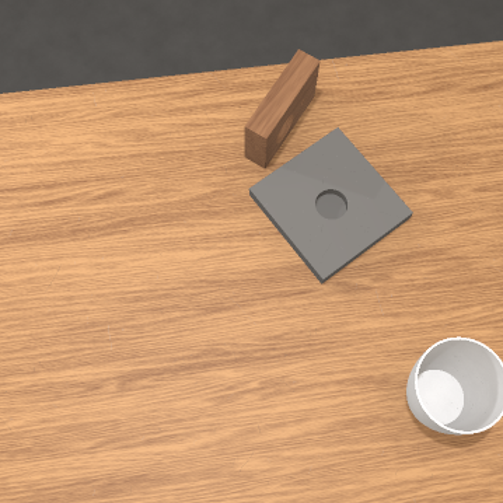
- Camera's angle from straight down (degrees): 18 deg
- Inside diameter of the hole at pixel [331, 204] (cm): 3cm
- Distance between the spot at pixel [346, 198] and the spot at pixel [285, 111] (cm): 11cm
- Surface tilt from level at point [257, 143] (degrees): 90 deg
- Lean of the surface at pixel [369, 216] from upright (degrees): 90 deg
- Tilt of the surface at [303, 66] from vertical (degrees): 90 deg
